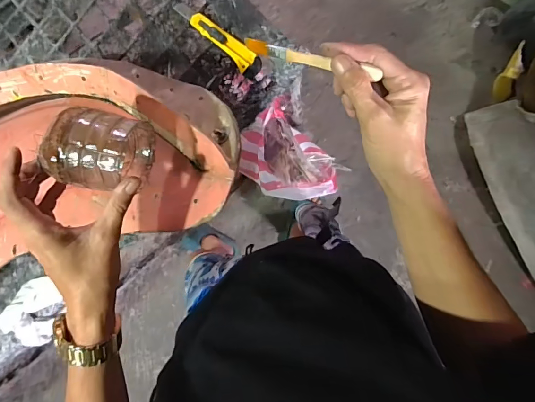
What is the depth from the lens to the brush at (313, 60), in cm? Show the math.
Opposite edges: (245, 44), (382, 75)
Real size parallel to the image plane ≈ 12.7 cm
Size in pixels = √((382 - 245)² + (75 - 44)²) = 140 px
Focal length ≈ 370 px
Depth = focal length · real size / size in pixels = 370 · 12.7 / 140 = 33.6 cm
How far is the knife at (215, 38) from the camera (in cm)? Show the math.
Opposite edges: (177, 3), (256, 75)
Real size parallel to the image plane ≈ 17.9 cm
Size in pixels = √((256 - 177)² + (75 - 3)²) = 107 px
Depth = focal length · real size / size in pixels = 370 · 17.9 / 107 = 61.9 cm
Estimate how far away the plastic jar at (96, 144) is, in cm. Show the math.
Opposite edges: (38, 148), (156, 148)
Real size parallel to the image plane ≈ 11.5 cm
Size in pixels = 156 - 38 = 118 px
Depth = focal length · real size / size in pixels = 370 · 11.5 / 118 = 36.1 cm
